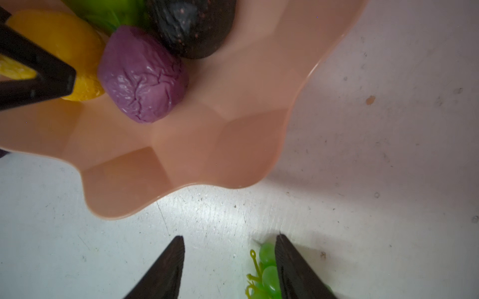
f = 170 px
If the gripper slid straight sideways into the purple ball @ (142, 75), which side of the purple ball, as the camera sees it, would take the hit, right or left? right
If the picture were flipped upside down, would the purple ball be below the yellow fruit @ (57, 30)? no
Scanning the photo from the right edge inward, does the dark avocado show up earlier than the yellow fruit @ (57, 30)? yes
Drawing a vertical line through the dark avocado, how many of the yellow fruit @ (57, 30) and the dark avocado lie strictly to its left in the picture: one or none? one
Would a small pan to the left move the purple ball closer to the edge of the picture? no
